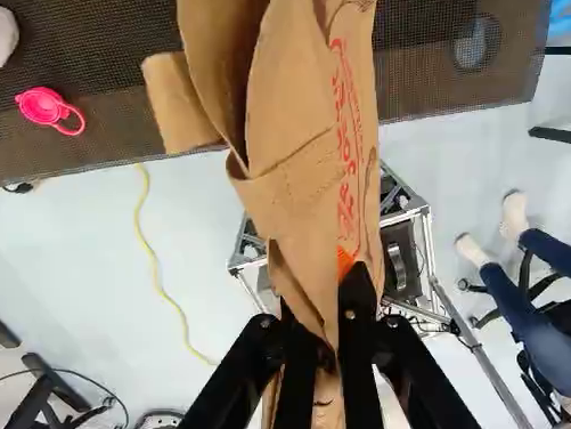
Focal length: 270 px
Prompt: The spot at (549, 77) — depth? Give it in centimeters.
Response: 99 cm.

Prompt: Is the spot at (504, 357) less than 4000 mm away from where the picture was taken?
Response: Yes.

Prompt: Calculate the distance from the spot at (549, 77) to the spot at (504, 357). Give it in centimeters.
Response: 205 cm.

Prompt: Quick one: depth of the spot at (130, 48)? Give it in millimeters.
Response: 422 mm.

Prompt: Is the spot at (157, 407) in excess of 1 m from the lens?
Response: Yes.

